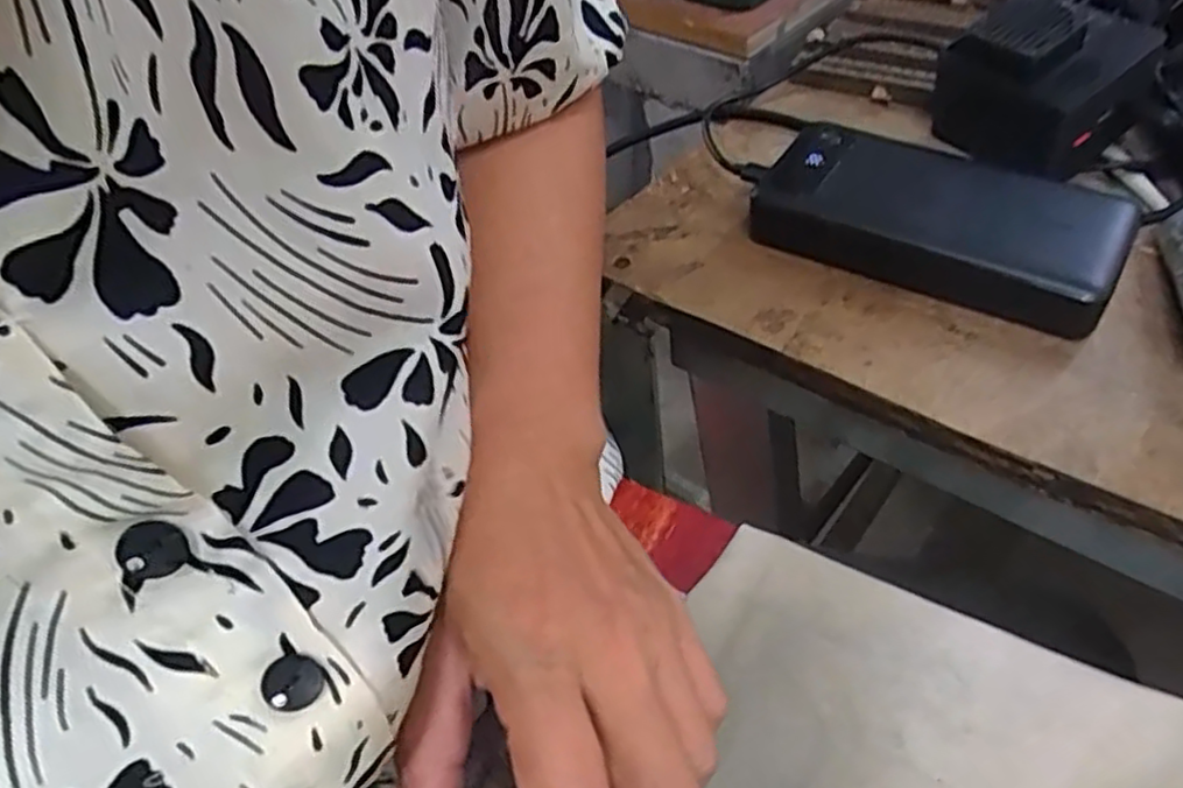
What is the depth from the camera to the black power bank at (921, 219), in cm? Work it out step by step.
Opposite edges: (769, 167), (1120, 277)
True span parallel to the image plane ≈ 16.4 cm
Span in pixels = √((1120 - 769)² + (277 - 167)²) = 368 px
Focal length ≈ 790 px
Depth = focal length · true span / span in pixels = 790 · 16.4 / 368 = 35.2 cm
